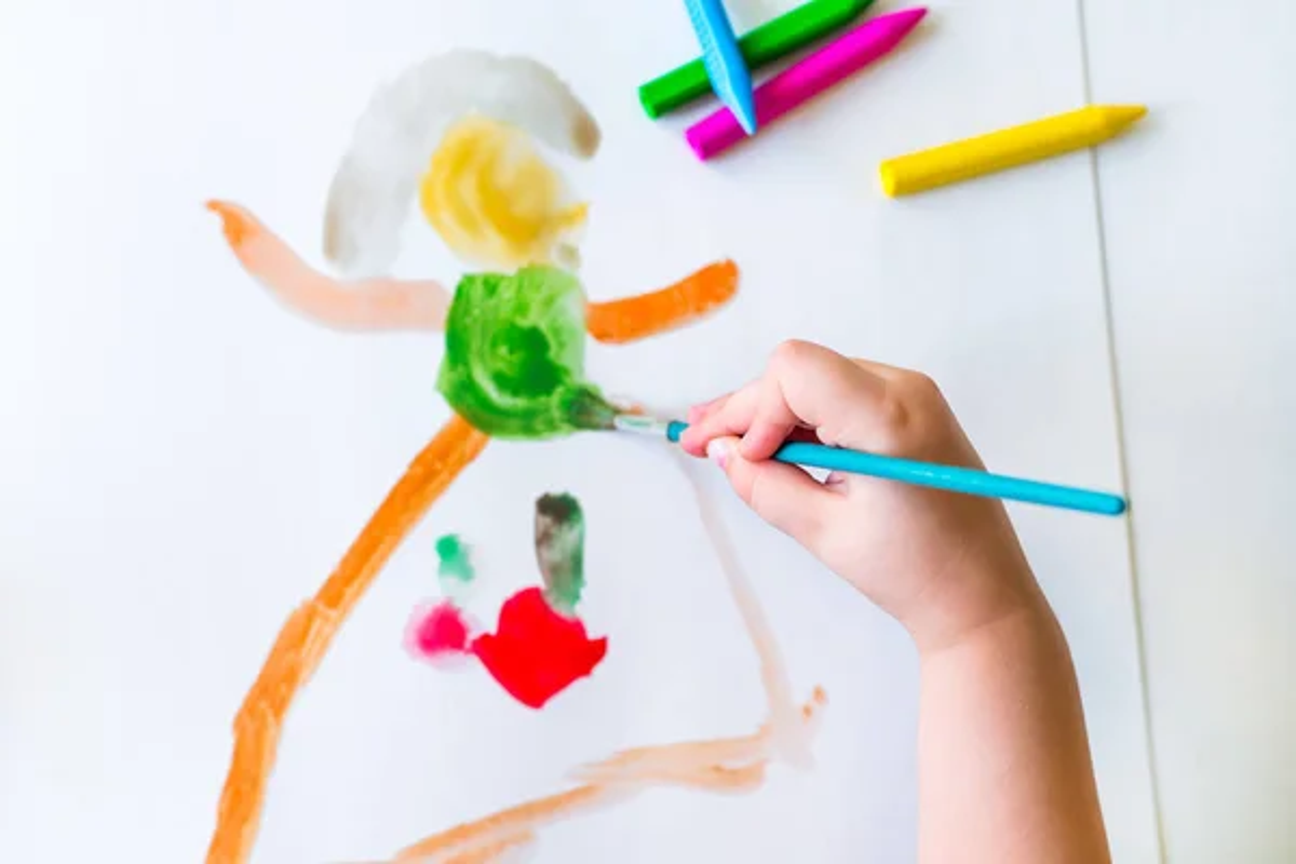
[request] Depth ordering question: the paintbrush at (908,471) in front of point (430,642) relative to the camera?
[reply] yes
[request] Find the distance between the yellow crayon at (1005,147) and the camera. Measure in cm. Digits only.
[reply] 57.5
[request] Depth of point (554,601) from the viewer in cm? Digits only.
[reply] 55.2
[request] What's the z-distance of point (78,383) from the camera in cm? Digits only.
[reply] 54.4
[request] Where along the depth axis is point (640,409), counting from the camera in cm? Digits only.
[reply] 56.3
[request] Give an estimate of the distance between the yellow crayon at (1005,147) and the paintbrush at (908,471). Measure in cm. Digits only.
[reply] 16.4
